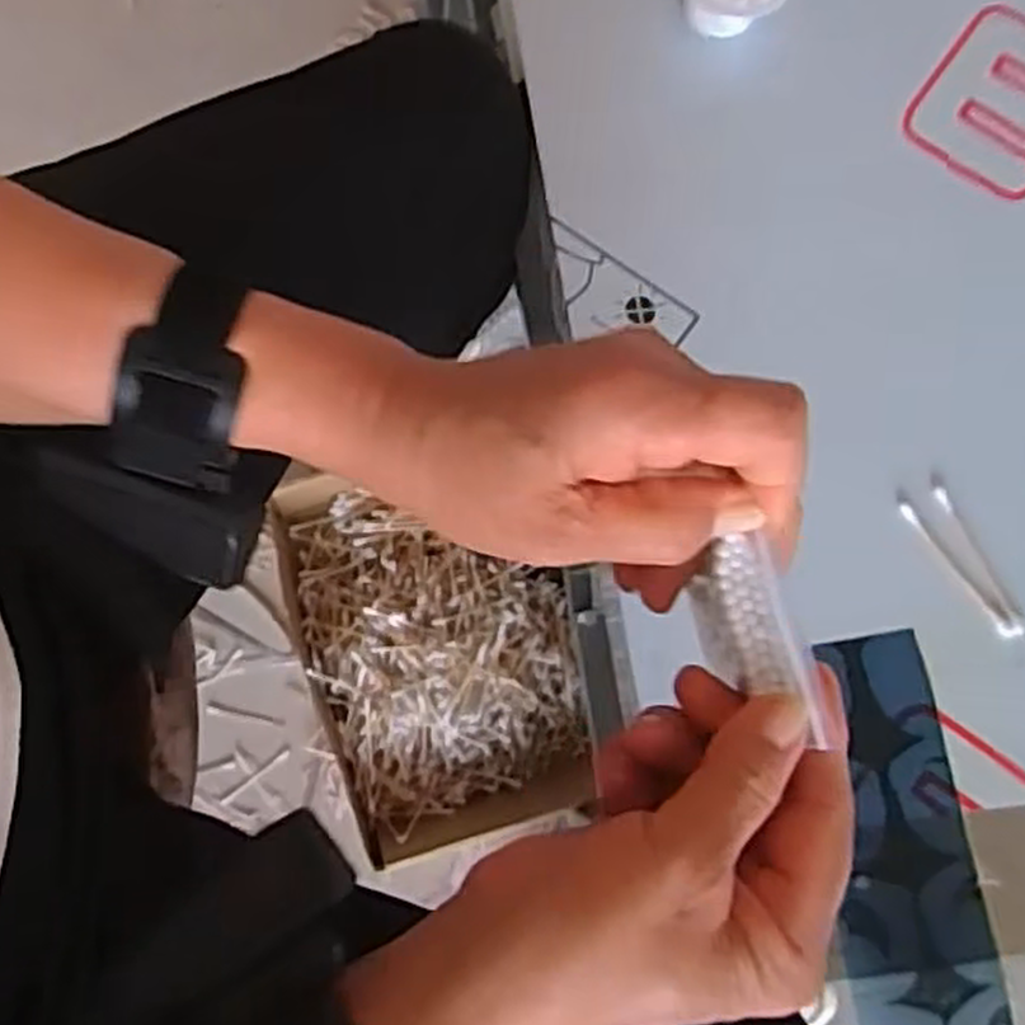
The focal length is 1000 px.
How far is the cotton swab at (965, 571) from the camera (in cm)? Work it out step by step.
Edge pixels: (906, 493), (1023, 635)
Physical size ~ 8.0 cm
Size in the image = sqrt((1023 - 906)**2 + (635 - 493)**2) = 184 px
Depth = focal length * physical size / size in the image = 1000 * 8.0 / 184 = 43.5 cm
